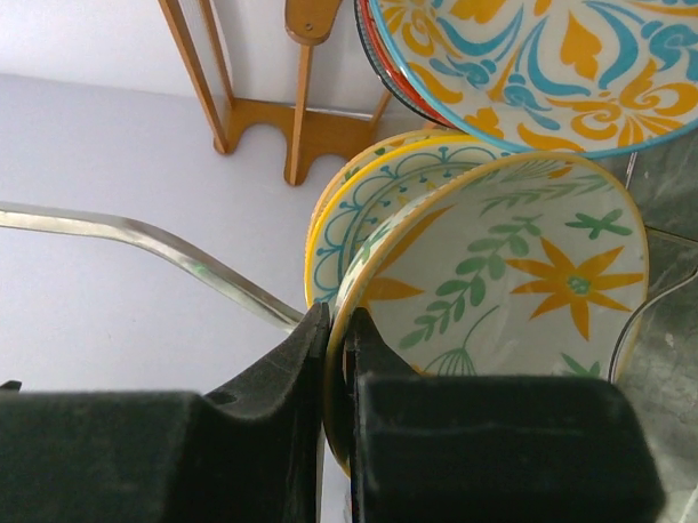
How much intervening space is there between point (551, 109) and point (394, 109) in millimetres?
606

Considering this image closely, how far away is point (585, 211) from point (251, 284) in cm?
18.9

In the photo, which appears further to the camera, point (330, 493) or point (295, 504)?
point (330, 493)

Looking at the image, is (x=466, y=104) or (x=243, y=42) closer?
(x=466, y=104)

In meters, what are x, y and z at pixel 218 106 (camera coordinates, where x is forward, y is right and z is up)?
(0.711, -0.206, 0.245)

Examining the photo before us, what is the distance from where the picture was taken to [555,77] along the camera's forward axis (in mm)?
155

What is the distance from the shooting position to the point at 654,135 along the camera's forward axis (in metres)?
0.121

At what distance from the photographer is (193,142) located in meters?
0.843

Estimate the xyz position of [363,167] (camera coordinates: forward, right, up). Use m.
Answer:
(0.173, 0.006, 0.036)

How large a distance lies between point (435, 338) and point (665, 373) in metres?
0.101

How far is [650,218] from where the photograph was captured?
7.82 inches

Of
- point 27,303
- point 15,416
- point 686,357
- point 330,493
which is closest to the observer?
point 15,416

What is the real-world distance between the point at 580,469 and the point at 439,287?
0.463 ft

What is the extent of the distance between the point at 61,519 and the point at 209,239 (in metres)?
0.846

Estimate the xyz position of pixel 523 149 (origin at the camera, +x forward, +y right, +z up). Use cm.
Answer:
(12.8, 5.1, 3.3)

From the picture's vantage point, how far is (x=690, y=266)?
177 millimetres

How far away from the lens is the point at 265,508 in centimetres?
6.2

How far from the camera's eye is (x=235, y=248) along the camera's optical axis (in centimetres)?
84.4

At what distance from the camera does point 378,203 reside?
6.86 inches

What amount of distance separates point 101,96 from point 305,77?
572 mm

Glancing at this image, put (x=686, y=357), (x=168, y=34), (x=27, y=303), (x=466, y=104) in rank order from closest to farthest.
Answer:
(x=466, y=104)
(x=686, y=357)
(x=168, y=34)
(x=27, y=303)

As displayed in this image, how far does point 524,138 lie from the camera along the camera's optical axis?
0.421ft
